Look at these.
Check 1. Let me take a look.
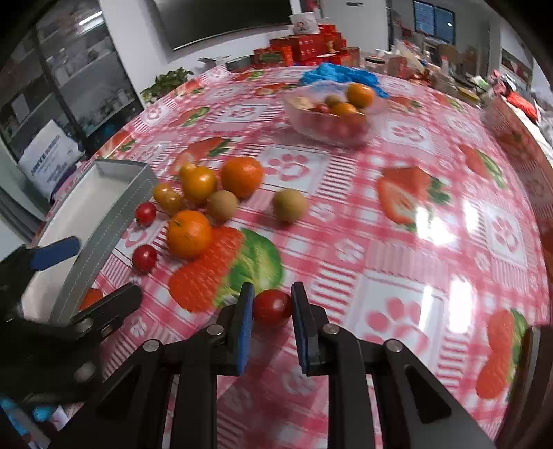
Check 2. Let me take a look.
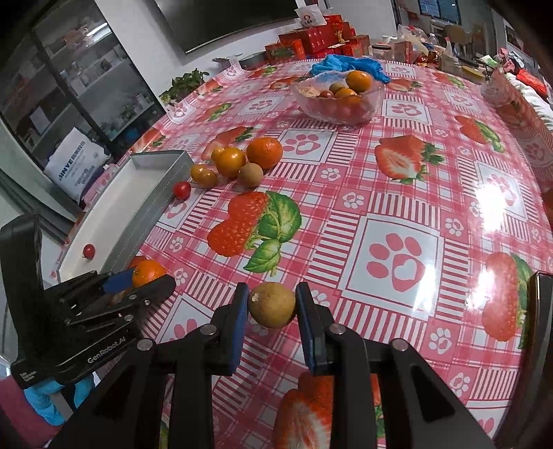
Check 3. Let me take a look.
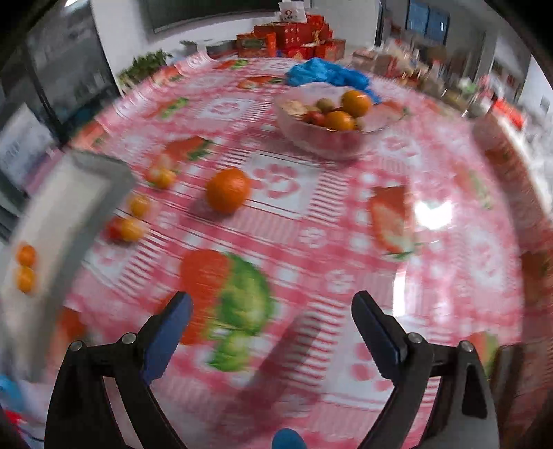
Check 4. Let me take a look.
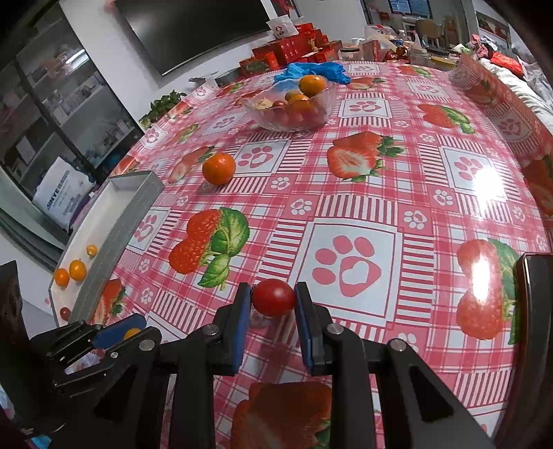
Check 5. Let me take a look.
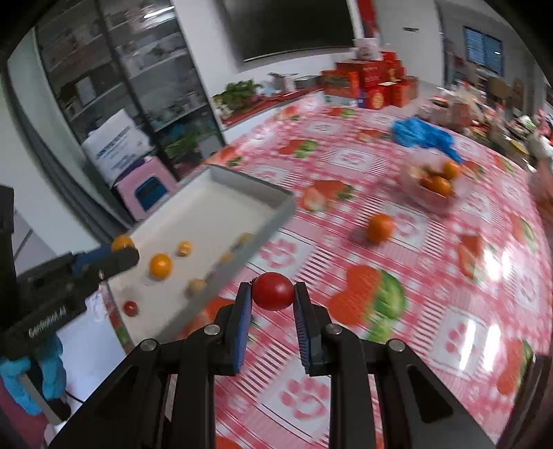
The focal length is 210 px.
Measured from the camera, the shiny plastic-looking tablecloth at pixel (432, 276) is 19.5 cm away.
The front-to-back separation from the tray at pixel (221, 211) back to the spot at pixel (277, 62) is 121.0 cm.
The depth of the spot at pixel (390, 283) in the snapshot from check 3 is 14.1 cm.
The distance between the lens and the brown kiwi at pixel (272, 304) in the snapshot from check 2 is 10.0 cm.
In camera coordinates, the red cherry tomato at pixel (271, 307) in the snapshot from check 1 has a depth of 10.6 cm.
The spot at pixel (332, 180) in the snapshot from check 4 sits 18.5 cm from the camera.
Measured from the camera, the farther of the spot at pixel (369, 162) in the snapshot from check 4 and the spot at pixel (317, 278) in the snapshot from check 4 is the spot at pixel (369, 162) in the snapshot from check 4.
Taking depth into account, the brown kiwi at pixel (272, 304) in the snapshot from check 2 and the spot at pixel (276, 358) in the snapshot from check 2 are 5.8 cm apart.
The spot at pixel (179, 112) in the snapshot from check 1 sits 38.2 cm from the camera.
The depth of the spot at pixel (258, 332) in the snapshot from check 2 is 14.2 cm.
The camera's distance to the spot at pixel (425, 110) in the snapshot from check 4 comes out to 20.1 cm.
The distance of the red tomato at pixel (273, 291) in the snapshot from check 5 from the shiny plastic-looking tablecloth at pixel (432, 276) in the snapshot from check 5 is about 20.3 cm.
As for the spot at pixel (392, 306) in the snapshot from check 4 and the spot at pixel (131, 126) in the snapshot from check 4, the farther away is the spot at pixel (131, 126) in the snapshot from check 4.
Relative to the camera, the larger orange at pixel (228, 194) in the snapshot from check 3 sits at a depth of 15.4 cm.
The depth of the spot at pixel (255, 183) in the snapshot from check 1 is 17.7 cm.
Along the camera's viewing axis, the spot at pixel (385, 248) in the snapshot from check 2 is 14.3 cm out.
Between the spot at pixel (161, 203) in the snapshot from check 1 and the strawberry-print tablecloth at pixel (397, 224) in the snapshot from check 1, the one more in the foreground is the strawberry-print tablecloth at pixel (397, 224) in the snapshot from check 1.
